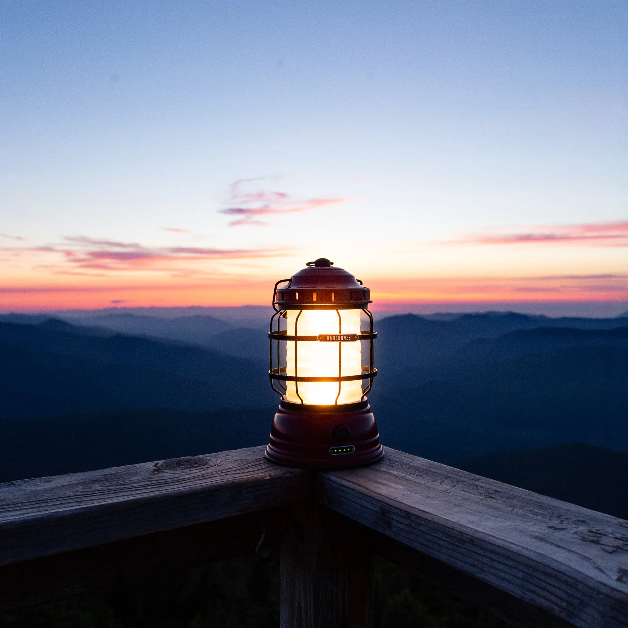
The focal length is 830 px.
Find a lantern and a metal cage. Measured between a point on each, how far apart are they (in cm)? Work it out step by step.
Lantern: at (322, 370), depth ≈ 86.8 cm
Metal cage: at (337, 338), depth ≈ 84.2 cm
Offset across the image ≈ 3.8 cm
Depth offset = 86.8 - 84.2 = 2.6 cm
Total distance = sqrt(offset across the image^2 + depth offset^2) = sqrt(3.8^2 + 2.6^2) = 4.6 cm
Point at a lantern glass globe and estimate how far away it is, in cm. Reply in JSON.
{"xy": [323, 357], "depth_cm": 87.3}
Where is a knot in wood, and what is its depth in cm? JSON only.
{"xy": [184, 463], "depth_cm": 81.9}
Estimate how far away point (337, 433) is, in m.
0.830
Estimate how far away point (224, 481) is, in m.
0.769
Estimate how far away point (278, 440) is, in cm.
84.9
